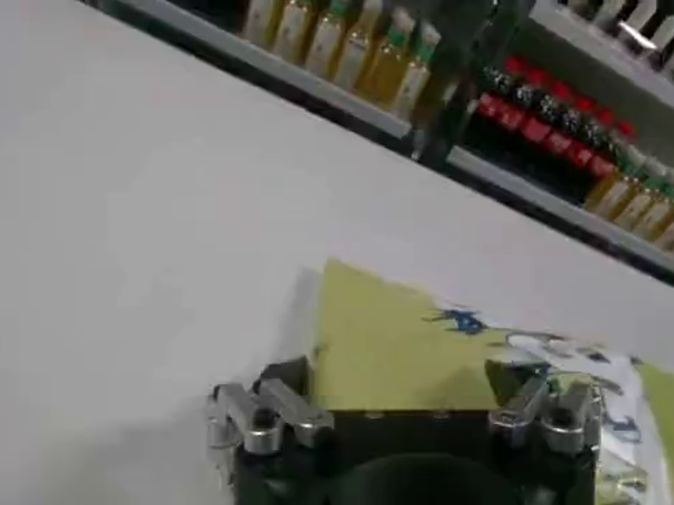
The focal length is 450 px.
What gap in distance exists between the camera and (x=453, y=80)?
0.938 meters

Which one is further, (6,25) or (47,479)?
(6,25)

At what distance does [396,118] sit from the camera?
3.432 ft

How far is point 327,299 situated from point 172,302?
0.089 meters

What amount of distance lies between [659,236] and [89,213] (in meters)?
1.404

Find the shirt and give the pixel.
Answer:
[412,350]

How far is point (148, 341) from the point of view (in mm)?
204

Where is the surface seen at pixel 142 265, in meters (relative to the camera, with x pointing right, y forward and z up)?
(-0.099, 0.239, -0.007)

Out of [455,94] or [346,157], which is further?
[455,94]

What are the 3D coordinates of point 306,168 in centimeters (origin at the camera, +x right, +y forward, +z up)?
(-2.8, 43.3, 8.0)

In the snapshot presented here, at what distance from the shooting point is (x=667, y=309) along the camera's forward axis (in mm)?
584

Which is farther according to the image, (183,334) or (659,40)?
(659,40)

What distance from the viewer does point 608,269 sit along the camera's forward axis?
0.608 m

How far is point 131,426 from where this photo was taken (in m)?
0.170

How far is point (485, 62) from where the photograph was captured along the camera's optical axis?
0.903 metres

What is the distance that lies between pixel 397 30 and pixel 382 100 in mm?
152

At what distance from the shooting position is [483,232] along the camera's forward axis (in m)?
0.505

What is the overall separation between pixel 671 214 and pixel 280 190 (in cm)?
124.4
